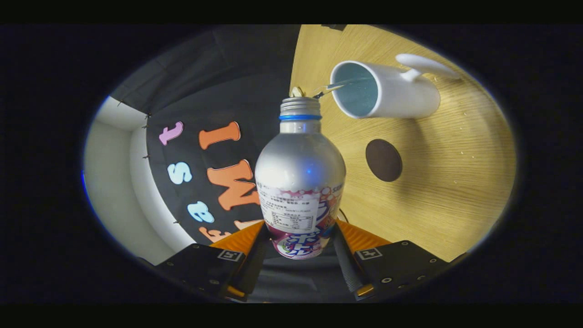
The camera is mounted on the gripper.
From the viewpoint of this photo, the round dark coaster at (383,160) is 190mm away.
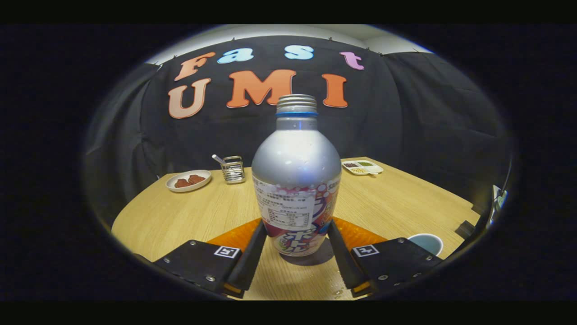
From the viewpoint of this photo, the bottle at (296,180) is 83mm away.
